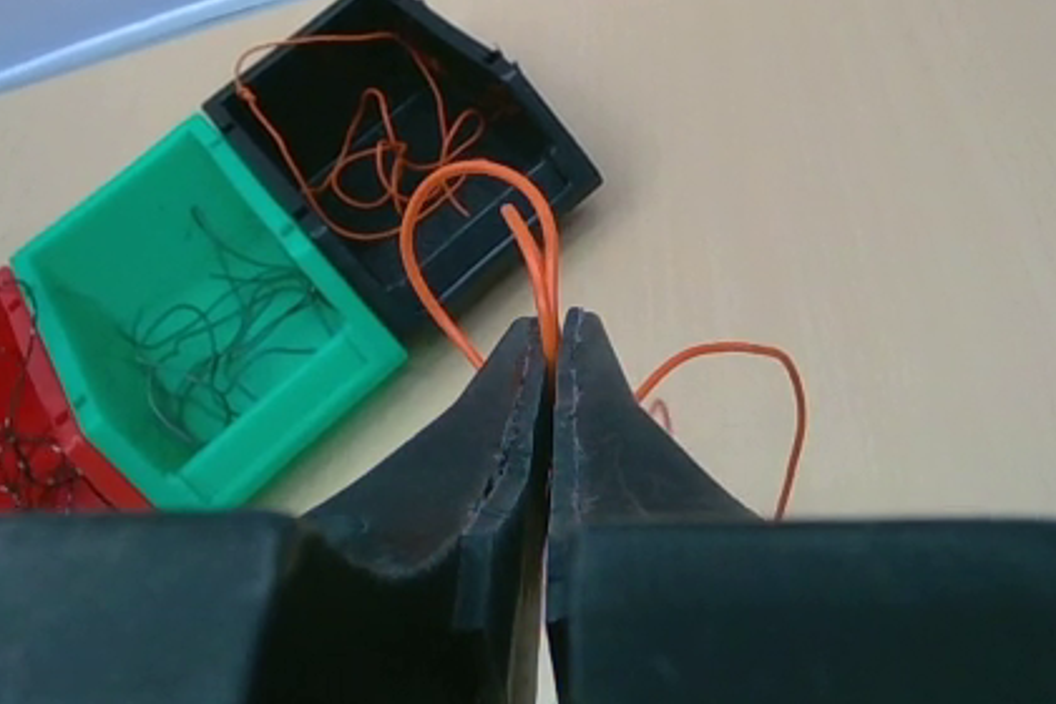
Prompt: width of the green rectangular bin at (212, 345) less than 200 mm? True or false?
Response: True.

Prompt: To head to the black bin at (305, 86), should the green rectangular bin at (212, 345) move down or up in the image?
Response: Up.

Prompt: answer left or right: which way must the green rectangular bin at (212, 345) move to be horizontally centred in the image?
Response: Right.

